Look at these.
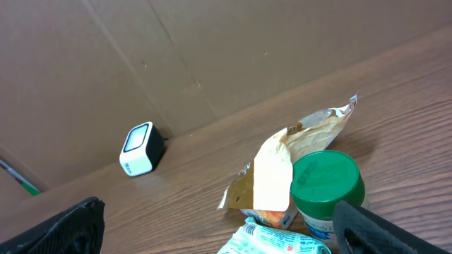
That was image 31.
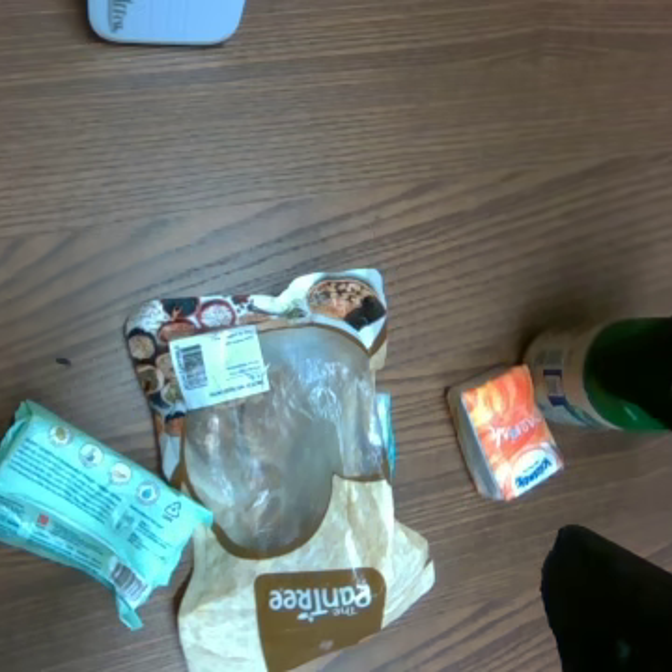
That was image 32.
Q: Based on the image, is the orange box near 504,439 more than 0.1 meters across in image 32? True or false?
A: false
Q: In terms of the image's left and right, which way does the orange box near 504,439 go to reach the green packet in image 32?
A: left
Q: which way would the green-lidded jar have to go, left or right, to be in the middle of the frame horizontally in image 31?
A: left
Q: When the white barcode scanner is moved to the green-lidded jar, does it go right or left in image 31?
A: right
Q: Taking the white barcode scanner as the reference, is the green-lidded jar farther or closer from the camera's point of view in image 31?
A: closer
